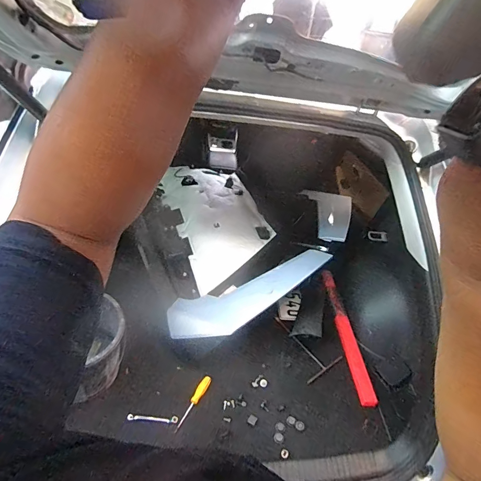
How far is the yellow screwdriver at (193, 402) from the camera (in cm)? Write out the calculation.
Edges: (210, 377), (174, 431)
Real size across the line of sight ≈ 19.0 cm
Size in pixels = √((210 − 174)² + (431 − 377)²) = 65 px
Focal length ≈ 360 px
Depth = focal length × real size ÷ size in pixels = 360 × 19.0 ÷ 65 = 105.2 cm
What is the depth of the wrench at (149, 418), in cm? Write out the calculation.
Edges: (126, 417), (178, 420)
Real size across the line of sight ≈ 14.6 cm
Size in pixels = √((178 − 126)² + (420 − 417)²) = 52 px
Depth = focal length × real size ÷ size in pixels = 360 × 14.6 ÷ 52 = 101.1 cm
